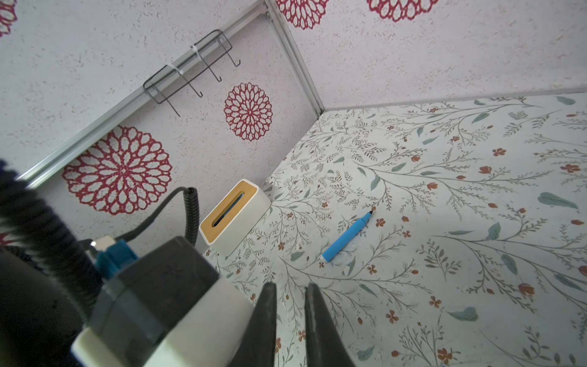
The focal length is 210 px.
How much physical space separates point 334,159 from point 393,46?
29.2cm

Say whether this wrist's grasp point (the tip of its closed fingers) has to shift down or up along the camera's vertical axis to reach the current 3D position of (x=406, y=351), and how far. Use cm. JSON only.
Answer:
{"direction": "down", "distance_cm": 13.8}

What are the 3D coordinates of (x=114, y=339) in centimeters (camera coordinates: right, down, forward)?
(-5.9, 5.0, 6.9)

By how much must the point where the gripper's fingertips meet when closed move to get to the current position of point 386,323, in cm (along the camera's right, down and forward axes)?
(12.3, 12.5, 17.0)

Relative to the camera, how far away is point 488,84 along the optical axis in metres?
0.431

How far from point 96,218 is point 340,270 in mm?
574

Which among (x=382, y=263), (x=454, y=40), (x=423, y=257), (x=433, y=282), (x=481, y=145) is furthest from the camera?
(x=454, y=40)

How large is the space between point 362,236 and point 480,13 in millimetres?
434

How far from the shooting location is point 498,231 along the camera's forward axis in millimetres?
264

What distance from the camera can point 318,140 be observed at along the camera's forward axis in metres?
0.652

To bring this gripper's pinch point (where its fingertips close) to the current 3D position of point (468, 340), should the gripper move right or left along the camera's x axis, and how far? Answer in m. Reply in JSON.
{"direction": "right", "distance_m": 0.190}

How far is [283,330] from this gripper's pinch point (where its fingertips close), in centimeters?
2.9

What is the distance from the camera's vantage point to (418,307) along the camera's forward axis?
0.844ft

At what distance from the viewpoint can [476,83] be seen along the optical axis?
443 mm

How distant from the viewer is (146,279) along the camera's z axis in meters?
0.068

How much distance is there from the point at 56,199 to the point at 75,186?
3.9 centimetres

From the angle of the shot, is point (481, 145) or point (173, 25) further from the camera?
point (173, 25)

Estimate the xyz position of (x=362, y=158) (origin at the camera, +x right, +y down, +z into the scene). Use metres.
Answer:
(0.168, -0.043, 0.489)

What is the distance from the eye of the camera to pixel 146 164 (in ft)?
1.747

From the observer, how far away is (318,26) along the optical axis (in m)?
0.593

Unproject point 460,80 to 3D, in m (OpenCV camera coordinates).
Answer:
(0.379, -0.206, 0.458)

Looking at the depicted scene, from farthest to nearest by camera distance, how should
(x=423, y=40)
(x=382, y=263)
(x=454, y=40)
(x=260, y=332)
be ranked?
(x=423, y=40) → (x=454, y=40) → (x=382, y=263) → (x=260, y=332)

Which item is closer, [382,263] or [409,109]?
[382,263]

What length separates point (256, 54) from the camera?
651mm

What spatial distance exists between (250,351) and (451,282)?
302 millimetres

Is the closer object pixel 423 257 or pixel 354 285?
pixel 423 257

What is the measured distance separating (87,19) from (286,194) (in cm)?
55.7
